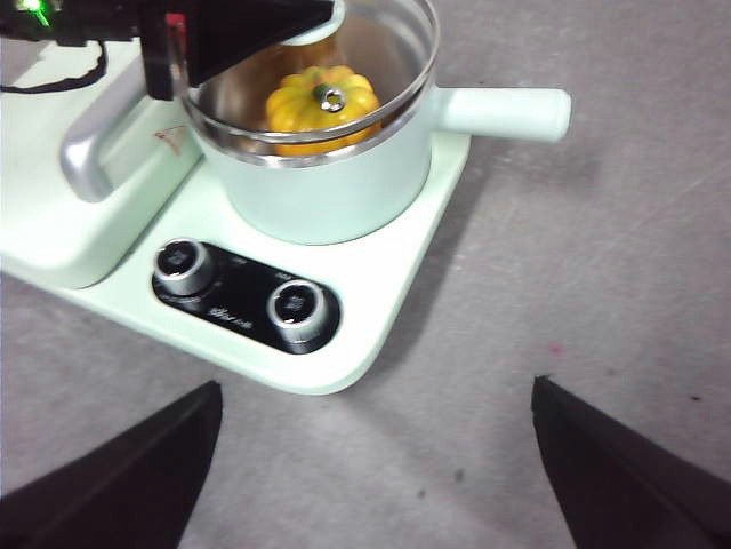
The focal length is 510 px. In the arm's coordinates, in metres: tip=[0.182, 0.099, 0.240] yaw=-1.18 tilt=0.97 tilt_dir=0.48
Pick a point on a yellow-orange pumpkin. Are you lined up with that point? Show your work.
Yellow-orange pumpkin: at (303, 109)
Spot straight below the gripper: (423, 533)
Offset right in the image: about -0.062 m
Offset up in the image: about 0.238 m
Image right, in the arm's axes = (cos(yaw), sin(yaw)) = (cos(-1.18), sin(-1.18)) = (0.381, -0.925)
Image up, in the arm's axes = (-sin(yaw), cos(yaw)) = (0.925, 0.381)
Move = offset right * image right + offset up * image up = -0.062 * (0.381, -0.925) + 0.238 * (0.925, 0.381) = (0.197, 0.148) m
New position = tip + move = (0.182, 0.099) + (0.197, 0.148) = (0.379, 0.247) m
Length of the move = sqrt(0.197^2 + 0.148^2) = 0.246 m
Lined up (within 0.02 m)? 0.246 >= 0.02, so no
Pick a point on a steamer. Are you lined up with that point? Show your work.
Steamer: at (331, 189)
Spot straight below the gripper: (423, 533)
Offset right in the image: about -0.039 m
Offset up in the image: about 0.165 m
Image right, in the arm's axes = (cos(yaw), sin(yaw)) = (cos(-1.18), sin(-1.18)) = (0.381, -0.925)
Image up, in the arm's axes = (-sin(yaw), cos(yaw)) = (0.925, 0.381)
Move = offset right * image right + offset up * image up = -0.039 * (0.381, -0.925) + 0.165 * (0.925, 0.381) = (0.138, 0.099) m
New position = tip + move = (0.182, 0.099) + (0.138, 0.099) = (0.320, 0.198) m
Length of the move = sqrt(0.138^2 + 0.099^2) = 0.170 m
Lined up (within 0.02 m)? 0.170 >= 0.02, so no
